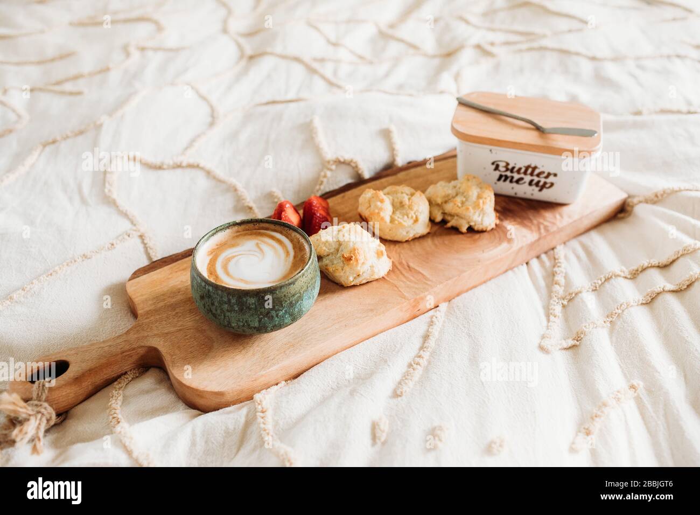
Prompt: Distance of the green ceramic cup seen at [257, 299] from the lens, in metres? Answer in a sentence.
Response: Measured from the camera, the green ceramic cup seen at [257, 299] is 0.618 m away.

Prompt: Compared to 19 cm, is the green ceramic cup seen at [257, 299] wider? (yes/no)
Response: no

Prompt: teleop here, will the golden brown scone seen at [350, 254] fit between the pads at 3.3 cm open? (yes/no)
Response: no

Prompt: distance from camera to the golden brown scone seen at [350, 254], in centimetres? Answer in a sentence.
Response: The estimated depth of the golden brown scone seen at [350, 254] from the camera is 67.9 cm.

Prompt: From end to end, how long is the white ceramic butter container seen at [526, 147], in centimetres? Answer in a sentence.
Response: In real life, the white ceramic butter container seen at [526, 147] is about 13.3 cm long.

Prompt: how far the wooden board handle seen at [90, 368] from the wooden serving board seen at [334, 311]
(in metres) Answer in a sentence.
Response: The distance of the wooden board handle seen at [90, 368] from the wooden serving board seen at [334, 311] is about 0.194 m.

